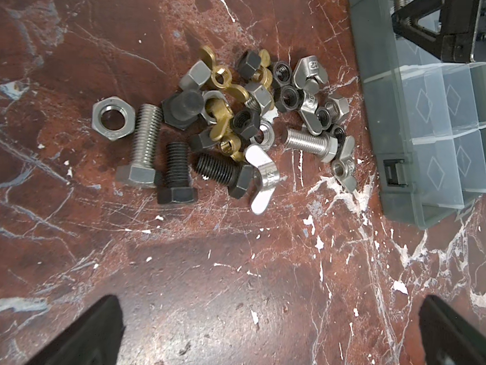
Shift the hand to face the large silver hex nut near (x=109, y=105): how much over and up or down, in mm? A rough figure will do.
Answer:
Move 101mm to the left and 26mm up.
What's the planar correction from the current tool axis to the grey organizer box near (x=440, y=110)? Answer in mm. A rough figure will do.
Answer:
Shift 183mm to the right and 25mm down.
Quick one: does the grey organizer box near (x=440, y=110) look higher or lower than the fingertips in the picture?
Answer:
In the picture, the grey organizer box near (x=440, y=110) appears higher than the fingertips.
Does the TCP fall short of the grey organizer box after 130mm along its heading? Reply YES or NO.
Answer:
YES
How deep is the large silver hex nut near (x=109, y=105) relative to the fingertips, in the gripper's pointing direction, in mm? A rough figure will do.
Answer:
113mm from the fingertips.
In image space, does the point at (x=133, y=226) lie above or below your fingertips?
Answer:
The point at (x=133, y=226) appears above the fingertips in the picture.
